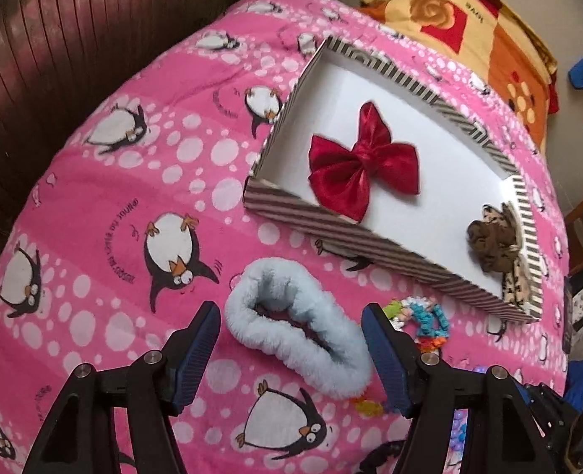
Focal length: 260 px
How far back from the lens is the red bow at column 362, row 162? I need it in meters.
About 0.176 m.
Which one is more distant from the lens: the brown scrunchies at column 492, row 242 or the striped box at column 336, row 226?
I'd go with the brown scrunchies.
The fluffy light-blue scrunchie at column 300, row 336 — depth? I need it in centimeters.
About 10.2 cm from the camera.
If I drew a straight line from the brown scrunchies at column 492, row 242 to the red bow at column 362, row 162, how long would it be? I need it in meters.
Close to 0.151 m.
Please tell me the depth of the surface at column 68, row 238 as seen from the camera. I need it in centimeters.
11.8 cm.
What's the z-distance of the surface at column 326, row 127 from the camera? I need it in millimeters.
It's 205 mm away.
